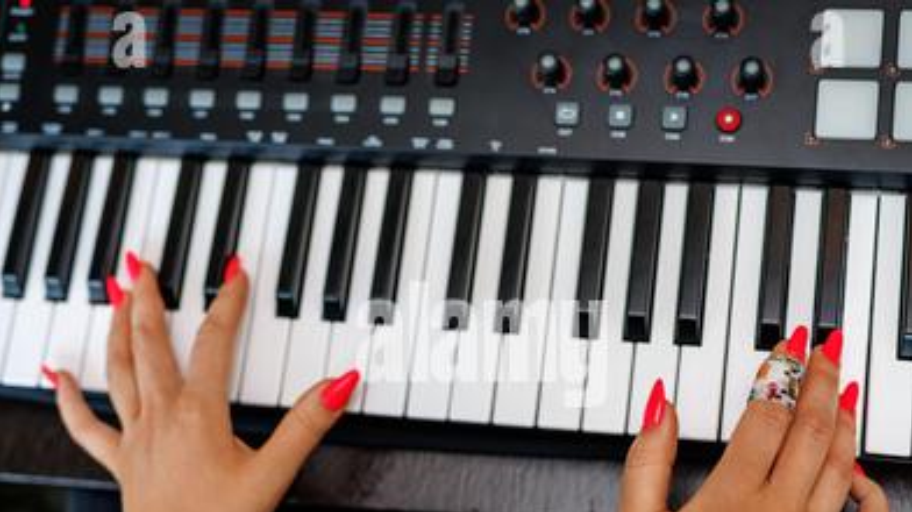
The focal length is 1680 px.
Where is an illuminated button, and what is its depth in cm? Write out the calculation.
Position in the image: (848, 38)
Opposite edges: (813, 47), (882, 31)
Span in pixels = sqrt((882 - 813)^2 + (47 - 31)^2) = 71 px
Actual span ≈ 3.7 cm
Distance from the camera = focal length * actual span / span in pixels = 1680 * 3.7 / 71 = 87.5 cm
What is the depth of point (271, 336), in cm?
89.2
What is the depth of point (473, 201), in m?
0.892
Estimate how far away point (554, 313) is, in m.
0.868
